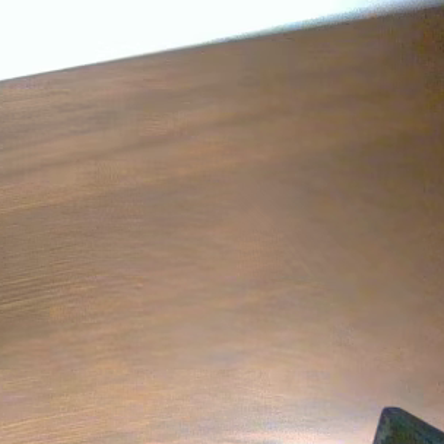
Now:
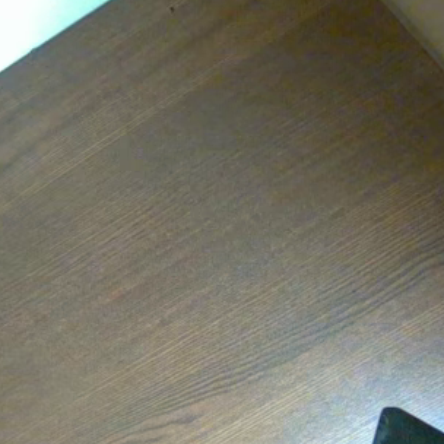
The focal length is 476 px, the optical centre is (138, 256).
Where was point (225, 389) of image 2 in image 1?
[316, 425]
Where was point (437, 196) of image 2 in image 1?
out of view
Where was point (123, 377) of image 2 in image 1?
[221, 383]
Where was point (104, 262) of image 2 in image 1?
[233, 266]
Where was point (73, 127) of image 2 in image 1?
[238, 127]
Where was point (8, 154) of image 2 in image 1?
[165, 127]
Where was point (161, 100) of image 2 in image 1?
[329, 134]
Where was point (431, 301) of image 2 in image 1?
out of view
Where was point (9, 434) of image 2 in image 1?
[89, 403]
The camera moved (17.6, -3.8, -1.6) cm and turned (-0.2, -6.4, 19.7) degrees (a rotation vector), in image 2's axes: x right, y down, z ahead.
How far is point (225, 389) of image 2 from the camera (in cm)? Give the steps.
Match in image 1: (316, 425)
Lens distortion: small
With the camera's turn undone = (316, 425) rotated by (0.2, 6.4, -19.7) degrees = (428, 350)
Shift in x = 428 - 225 = 203 px
Pixels from centre = 428 - 138 = 290 px
Depth = (focal length * move right - pixels from centre * move ahead) / shift = (476 * 17.6 - 290 * (-1.6)) / 203 = (8377.6 - (-464)) / 203 = 8841.6 / 203 = 43.6 cm
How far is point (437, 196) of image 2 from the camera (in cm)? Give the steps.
Match in image 1: out of view, so can't triangulate
Estimated depth: about 43.0 cm
